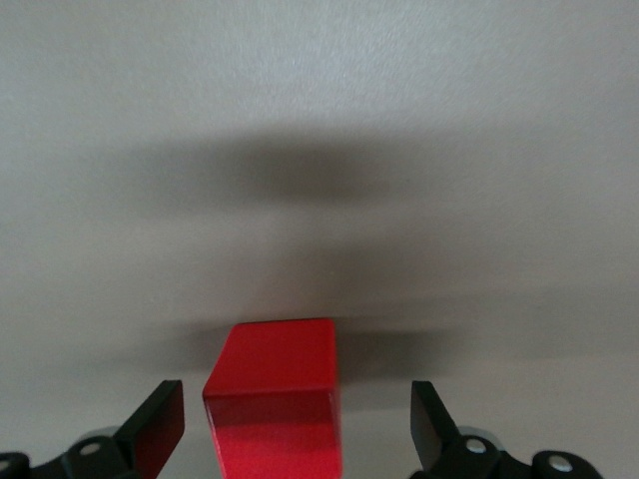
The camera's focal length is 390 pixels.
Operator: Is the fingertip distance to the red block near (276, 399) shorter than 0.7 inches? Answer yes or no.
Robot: no
